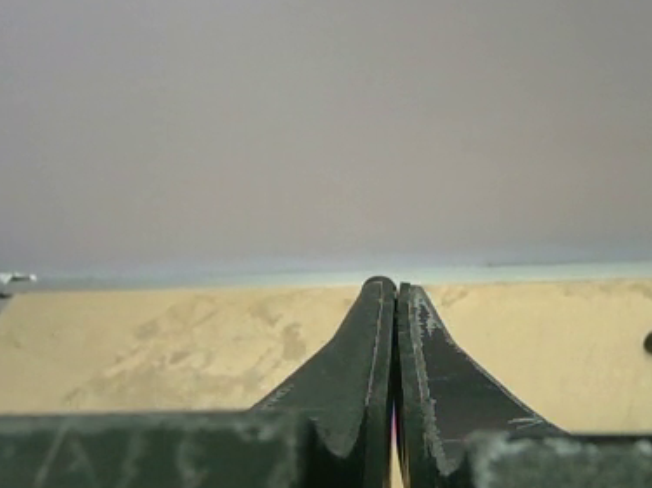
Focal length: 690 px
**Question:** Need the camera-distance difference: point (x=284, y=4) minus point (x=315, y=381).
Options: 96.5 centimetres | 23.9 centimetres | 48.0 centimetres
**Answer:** 48.0 centimetres

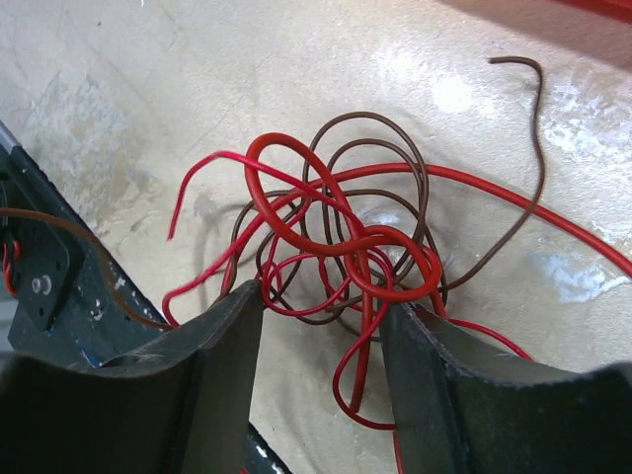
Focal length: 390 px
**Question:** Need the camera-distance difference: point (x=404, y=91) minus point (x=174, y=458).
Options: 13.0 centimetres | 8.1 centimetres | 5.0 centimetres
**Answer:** 8.1 centimetres

